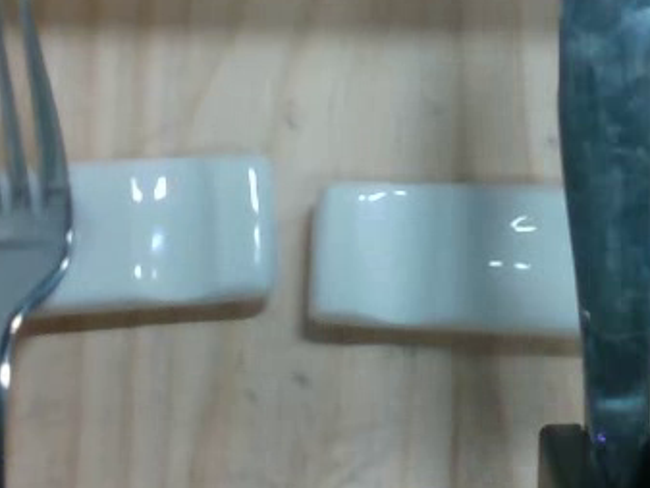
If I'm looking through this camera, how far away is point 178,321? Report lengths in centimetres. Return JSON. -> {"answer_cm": 25.8}
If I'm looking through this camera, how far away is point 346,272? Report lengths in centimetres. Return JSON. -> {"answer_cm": 24.9}
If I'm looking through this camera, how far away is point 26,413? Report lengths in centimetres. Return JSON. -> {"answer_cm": 25.6}
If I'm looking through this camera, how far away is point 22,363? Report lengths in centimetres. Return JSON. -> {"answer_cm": 25.8}
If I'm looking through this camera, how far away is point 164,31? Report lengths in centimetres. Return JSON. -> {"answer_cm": 27.4}
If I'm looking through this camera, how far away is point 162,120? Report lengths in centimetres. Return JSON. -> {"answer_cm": 27.0}
